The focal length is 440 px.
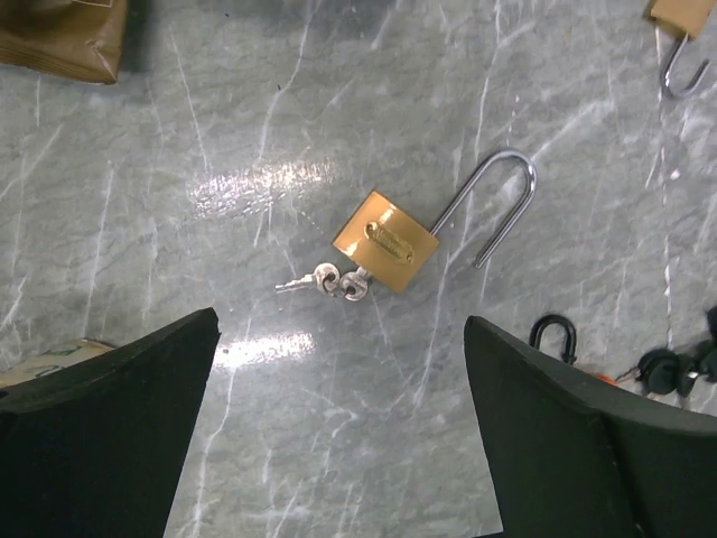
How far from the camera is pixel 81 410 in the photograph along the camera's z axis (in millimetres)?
77

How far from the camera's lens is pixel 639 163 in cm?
30.5

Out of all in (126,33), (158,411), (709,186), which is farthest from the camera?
(709,186)

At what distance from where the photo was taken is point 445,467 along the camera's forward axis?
0.33 metres

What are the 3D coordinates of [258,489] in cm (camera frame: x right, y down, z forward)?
(-7.3, 16.0, 32.0)

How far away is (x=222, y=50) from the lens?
275mm

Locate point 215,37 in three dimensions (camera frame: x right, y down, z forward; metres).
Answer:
(-0.089, -0.147, 0.273)

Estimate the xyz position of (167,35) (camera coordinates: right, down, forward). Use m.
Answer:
(-0.118, -0.148, 0.271)

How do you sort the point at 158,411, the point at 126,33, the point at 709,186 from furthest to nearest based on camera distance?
the point at 709,186
the point at 126,33
the point at 158,411

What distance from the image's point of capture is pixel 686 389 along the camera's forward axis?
0.31 meters

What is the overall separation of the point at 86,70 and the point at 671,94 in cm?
37.1

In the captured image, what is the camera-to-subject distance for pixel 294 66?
0.28m

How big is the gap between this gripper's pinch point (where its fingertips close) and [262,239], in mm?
160

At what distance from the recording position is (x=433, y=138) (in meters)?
0.29

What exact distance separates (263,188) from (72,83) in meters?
0.13

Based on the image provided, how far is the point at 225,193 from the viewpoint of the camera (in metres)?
0.29

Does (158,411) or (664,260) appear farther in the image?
(664,260)

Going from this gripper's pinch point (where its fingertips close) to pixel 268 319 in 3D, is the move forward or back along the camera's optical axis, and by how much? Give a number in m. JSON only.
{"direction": "forward", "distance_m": 0.153}

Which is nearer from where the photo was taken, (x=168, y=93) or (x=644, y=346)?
(x=168, y=93)

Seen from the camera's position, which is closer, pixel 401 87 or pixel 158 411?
pixel 158 411

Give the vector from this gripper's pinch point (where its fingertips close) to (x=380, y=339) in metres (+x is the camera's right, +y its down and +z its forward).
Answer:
(0.022, 0.030, 0.160)

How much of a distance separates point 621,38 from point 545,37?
53mm

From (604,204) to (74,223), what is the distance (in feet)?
1.18

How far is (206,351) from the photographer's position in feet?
0.46

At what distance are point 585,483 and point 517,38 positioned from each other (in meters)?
0.29

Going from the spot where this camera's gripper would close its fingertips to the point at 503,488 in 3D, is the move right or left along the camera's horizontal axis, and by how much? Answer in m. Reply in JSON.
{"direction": "right", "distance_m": 0.042}

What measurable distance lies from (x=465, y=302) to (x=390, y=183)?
0.10 m
